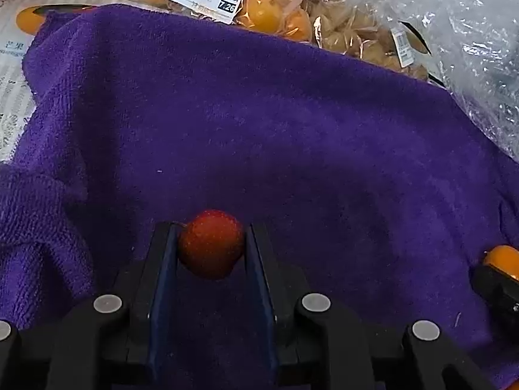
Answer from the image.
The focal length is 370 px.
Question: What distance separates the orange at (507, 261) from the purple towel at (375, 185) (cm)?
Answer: approx. 10.8 cm

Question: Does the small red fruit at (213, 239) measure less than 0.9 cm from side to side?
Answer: no

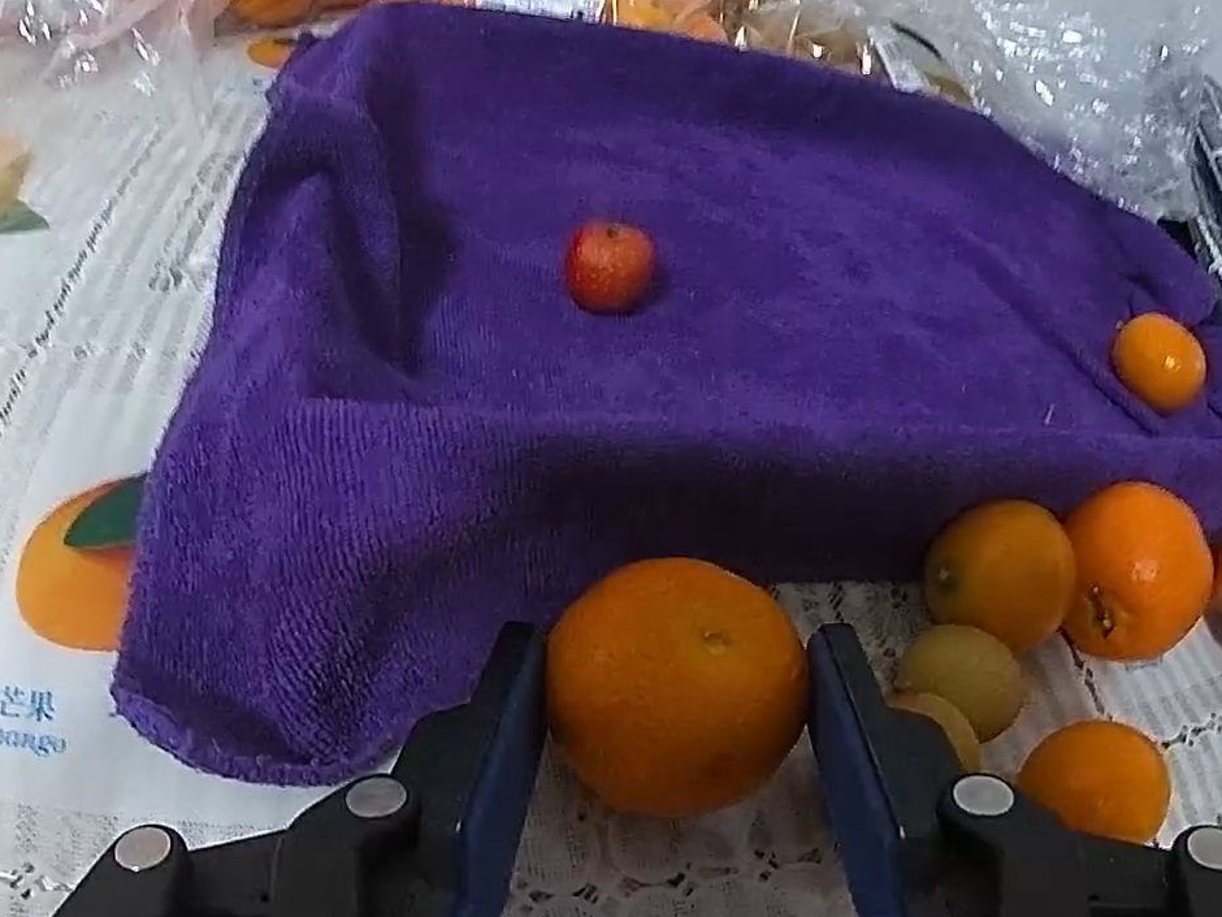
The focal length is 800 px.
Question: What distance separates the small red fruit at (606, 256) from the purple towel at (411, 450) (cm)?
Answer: approx. 9.2 cm

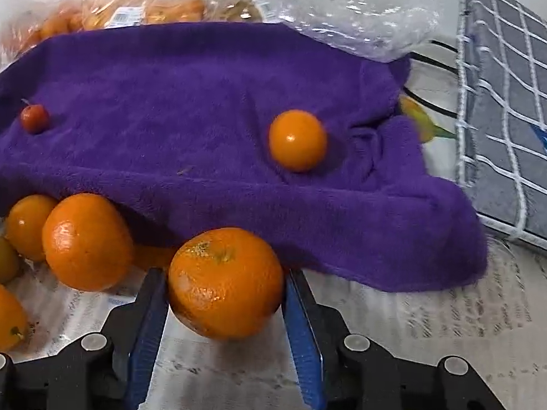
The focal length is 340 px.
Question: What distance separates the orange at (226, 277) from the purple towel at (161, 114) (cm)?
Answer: approx. 16.4 cm

